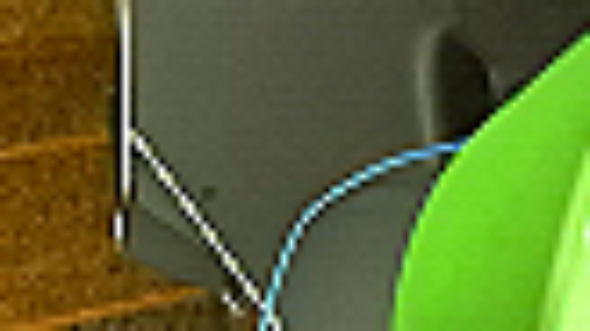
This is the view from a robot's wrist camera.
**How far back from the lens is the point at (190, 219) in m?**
0.406 meters

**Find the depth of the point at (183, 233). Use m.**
0.408 meters

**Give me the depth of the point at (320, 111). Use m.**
0.418 meters

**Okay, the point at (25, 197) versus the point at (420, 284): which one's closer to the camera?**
The point at (420, 284)

